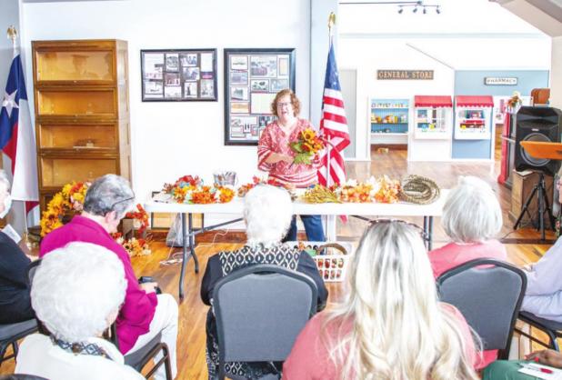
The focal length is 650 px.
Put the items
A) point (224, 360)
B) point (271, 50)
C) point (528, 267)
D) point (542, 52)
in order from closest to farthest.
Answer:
1. point (224, 360)
2. point (528, 267)
3. point (271, 50)
4. point (542, 52)

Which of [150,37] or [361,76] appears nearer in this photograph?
[150,37]

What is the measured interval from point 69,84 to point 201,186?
238cm

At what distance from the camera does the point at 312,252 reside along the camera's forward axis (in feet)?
16.2

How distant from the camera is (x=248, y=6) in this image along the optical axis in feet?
21.1

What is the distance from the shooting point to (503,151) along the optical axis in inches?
431

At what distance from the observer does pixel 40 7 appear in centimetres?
656

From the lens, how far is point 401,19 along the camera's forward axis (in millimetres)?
14344

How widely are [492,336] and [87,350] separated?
1636 mm

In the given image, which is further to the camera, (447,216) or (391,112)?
(391,112)

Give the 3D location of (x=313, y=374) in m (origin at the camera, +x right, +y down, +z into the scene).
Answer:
(0.09, 0.50, 1.78)

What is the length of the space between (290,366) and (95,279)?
59 cm

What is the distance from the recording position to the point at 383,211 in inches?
179

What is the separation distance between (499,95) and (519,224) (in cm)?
892

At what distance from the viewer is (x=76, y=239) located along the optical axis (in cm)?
281

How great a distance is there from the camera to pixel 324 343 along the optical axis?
175 centimetres

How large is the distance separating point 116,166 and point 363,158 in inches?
364

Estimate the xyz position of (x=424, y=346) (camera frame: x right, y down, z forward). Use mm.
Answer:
(363, 398, 1661)

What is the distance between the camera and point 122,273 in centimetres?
183

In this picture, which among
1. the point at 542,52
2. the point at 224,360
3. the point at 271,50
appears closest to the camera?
the point at 224,360

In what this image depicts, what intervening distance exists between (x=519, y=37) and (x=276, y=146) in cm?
1188

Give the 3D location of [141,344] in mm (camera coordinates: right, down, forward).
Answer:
(-606, 669, 2842)

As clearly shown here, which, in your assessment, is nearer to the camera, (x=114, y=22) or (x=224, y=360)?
(x=224, y=360)
